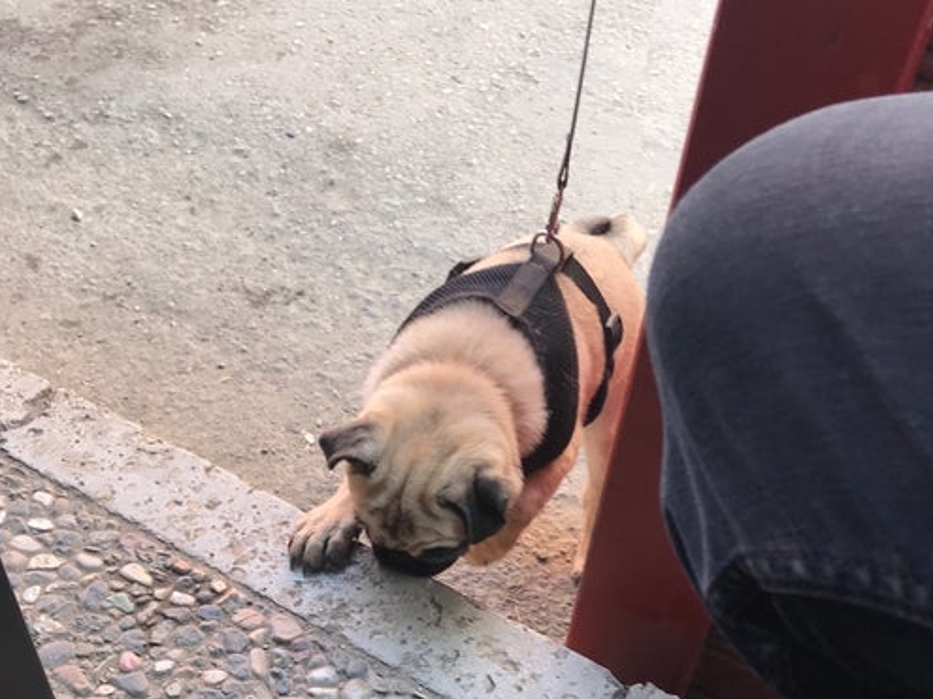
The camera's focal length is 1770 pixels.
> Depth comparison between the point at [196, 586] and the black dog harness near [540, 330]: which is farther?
I'd go with the black dog harness near [540, 330].
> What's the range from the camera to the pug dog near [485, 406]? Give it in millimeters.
Roughly 1542 millimeters.
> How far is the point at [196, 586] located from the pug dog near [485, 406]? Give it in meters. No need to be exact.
0.36 meters or so.
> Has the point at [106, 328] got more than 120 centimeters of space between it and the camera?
Yep.
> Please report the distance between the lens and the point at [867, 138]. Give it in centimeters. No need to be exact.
Close to 70 centimeters.
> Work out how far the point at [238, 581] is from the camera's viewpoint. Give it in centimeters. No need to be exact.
131 centimeters or so.
